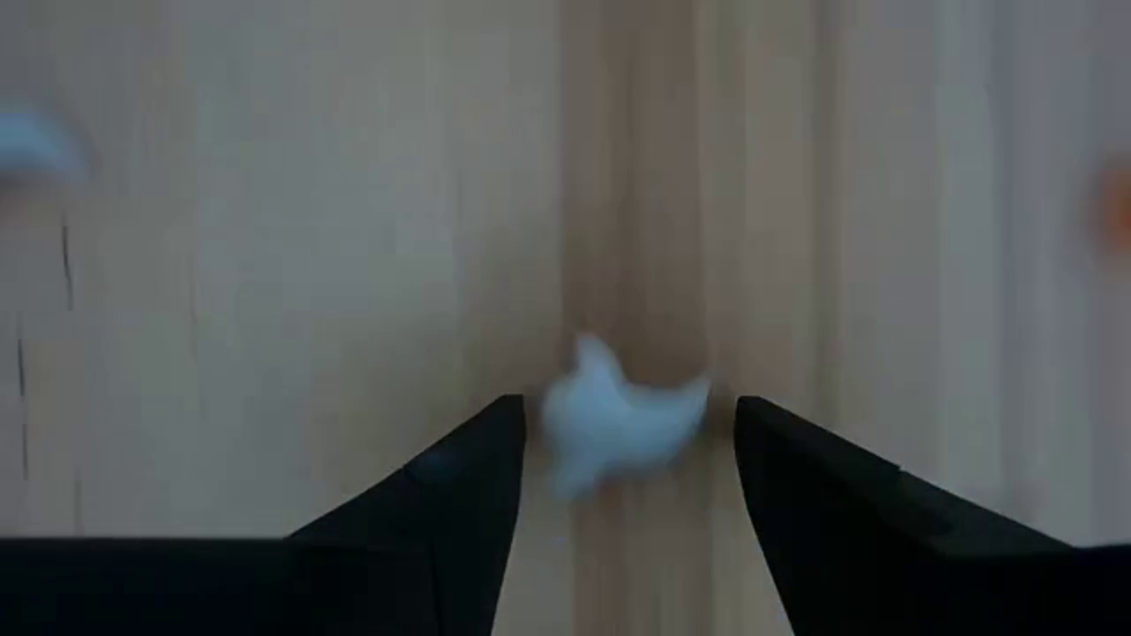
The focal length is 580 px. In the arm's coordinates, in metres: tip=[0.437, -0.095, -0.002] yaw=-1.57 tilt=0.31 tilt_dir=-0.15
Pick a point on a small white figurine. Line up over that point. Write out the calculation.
Small white figurine: pixel (622, 424)
Spot straight below the gripper: (627, 417)
Error right in the image ≈ -0.002 m
Error up in the image ≈ 0.000 m
Image right, in the arm's axes = (cos(yaw), sin(yaw)) = (cos(-1.57), sin(-1.57)) = (0.001, -1.000)
Image up, in the arm's axes = (-sin(yaw), cos(yaw)) = (1.000, 0.001)
Move = error right × image right + error up × image up = -0.002 × (0.001, -1.000) + 0.000 × (1.000, 0.001) = (0.000, 0.002) m
Target = tip + move = (0.437, -0.095) + (0.000, 0.002) = (0.437, -0.093) m
Length of the move = √(0.000² + 0.002²) = 0.002 m
Lined up already (within 0.02 m)? 0.002 < 0.02, so yes
